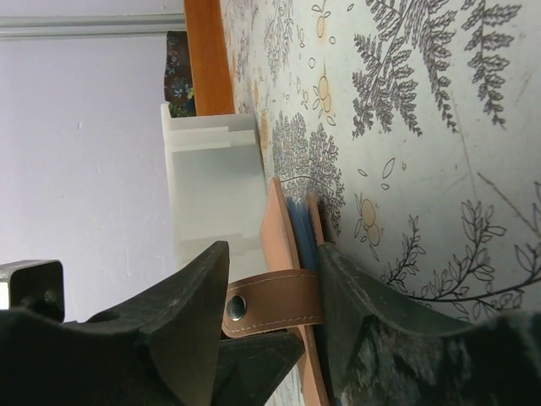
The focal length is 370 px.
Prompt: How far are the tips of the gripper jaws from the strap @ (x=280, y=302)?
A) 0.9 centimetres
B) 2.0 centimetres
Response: B

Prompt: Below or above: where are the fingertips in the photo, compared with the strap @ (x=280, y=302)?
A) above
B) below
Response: A

